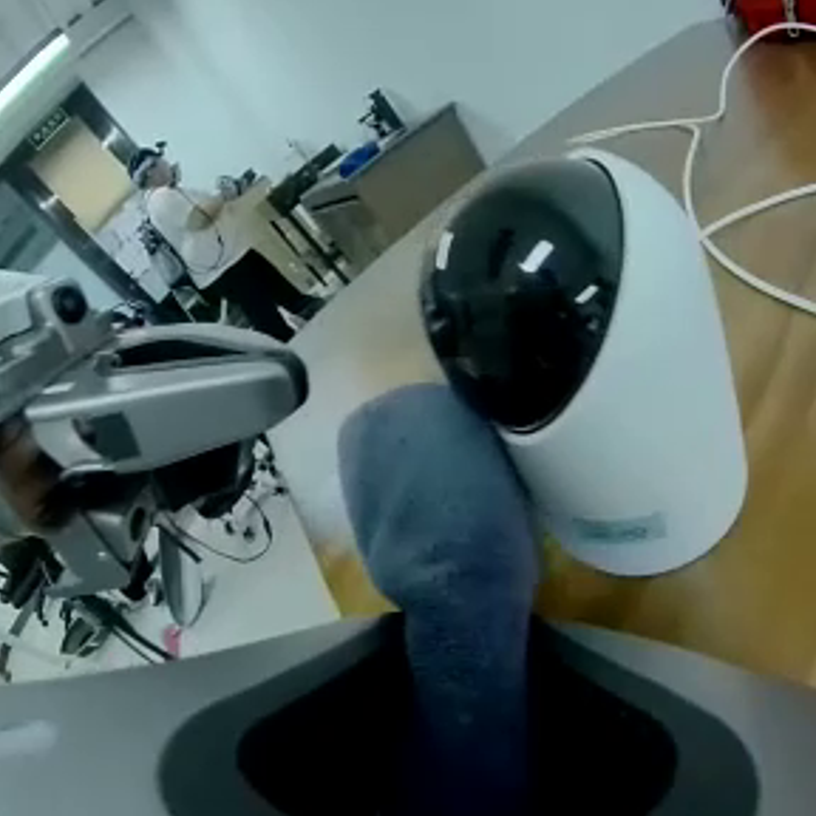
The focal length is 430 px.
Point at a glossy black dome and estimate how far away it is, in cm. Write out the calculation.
Pixel: (522, 270)
Opposite edges: (465, 398), (585, 160)
Apparent span = √((585 - 465)² + (398 - 160)²) = 267 px
Physical span ≈ 6.5 cm
Distance = focal length × physical span / apparent span = 430 × 6.5 / 267 = 10.5 cm
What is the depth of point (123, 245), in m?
2.752
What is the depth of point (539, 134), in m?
0.498
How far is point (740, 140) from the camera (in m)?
0.259
